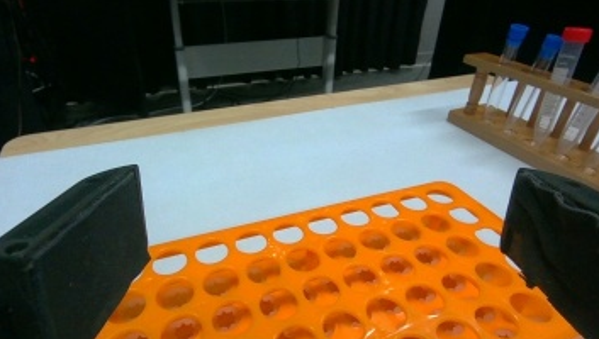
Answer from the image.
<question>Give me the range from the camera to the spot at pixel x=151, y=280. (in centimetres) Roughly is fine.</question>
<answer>That's 18 centimetres.</answer>
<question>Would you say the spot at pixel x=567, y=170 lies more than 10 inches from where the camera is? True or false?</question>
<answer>true</answer>
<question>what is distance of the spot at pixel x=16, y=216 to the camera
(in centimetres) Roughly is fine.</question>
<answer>That's 29 centimetres.</answer>
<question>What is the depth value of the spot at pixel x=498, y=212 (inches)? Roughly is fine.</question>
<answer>That's 13 inches.</answer>
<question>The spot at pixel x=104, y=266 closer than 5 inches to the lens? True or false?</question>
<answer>true</answer>
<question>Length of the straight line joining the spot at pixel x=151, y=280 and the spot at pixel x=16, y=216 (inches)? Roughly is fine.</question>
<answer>Just about 7 inches.</answer>
